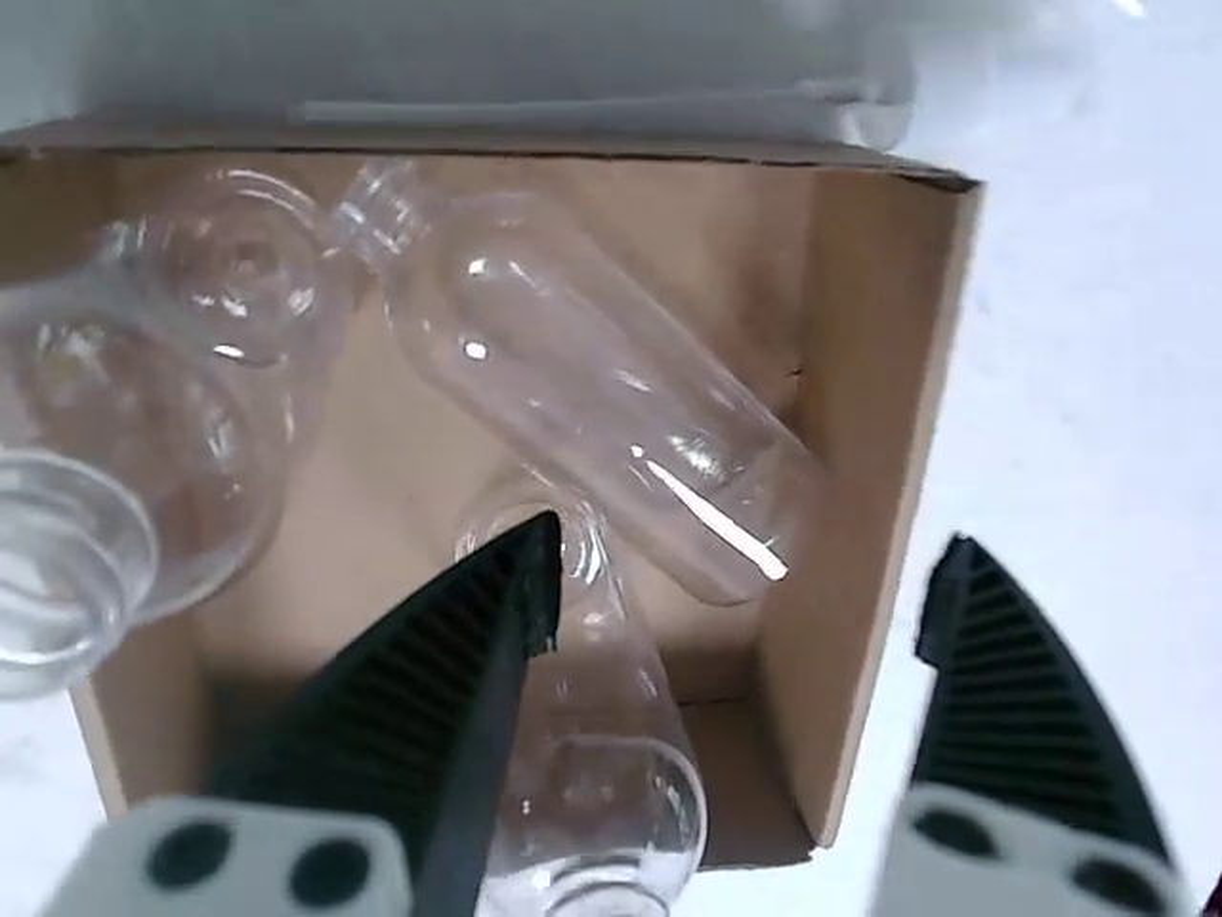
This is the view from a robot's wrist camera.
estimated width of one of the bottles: 1.9 inches.
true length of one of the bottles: 4.7 inches.
